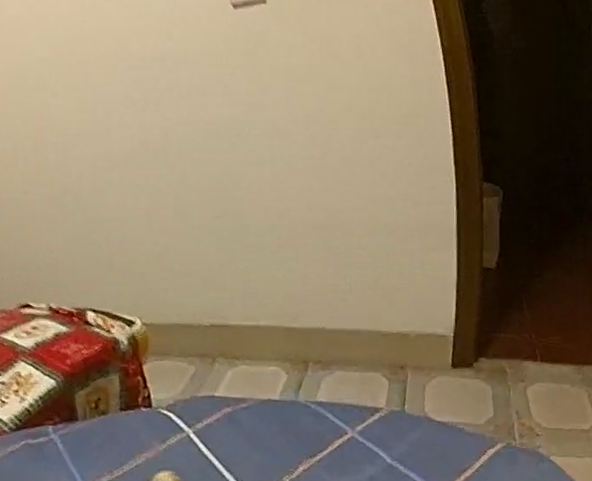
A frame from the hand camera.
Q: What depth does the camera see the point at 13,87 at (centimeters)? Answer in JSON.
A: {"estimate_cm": 140}
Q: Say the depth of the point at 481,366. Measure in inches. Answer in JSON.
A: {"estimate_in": 58}
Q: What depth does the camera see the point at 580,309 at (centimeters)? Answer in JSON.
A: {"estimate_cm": 175}
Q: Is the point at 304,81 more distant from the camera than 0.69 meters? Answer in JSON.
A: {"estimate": true}
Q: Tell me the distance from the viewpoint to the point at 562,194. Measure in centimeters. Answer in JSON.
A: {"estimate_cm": 269}
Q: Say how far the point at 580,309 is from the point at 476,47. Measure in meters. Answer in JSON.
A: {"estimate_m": 1.44}
